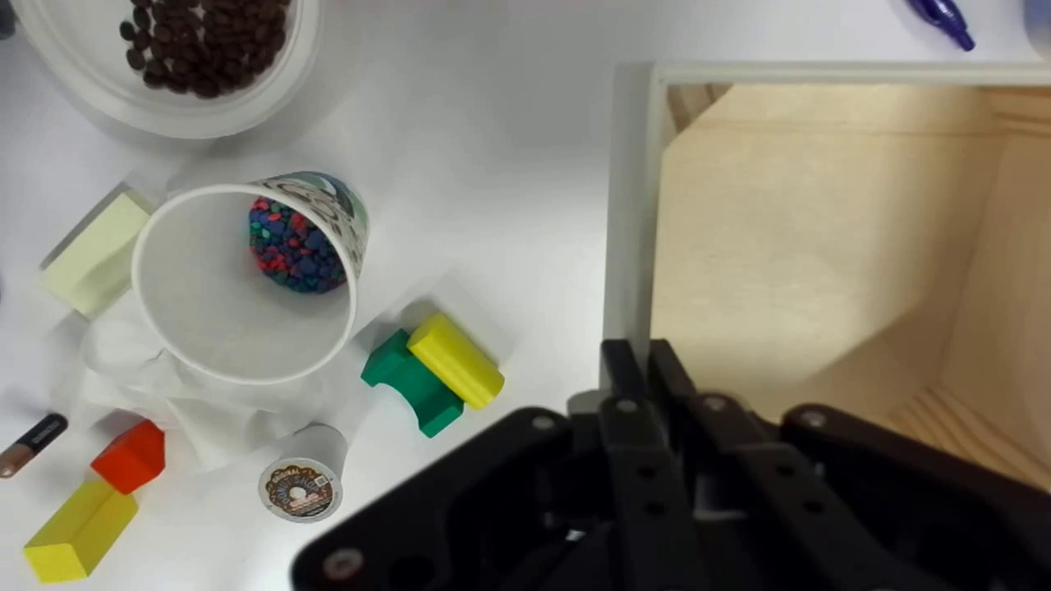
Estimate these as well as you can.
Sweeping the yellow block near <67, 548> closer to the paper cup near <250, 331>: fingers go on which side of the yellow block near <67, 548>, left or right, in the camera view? left
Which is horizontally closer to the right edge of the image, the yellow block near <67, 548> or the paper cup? the paper cup
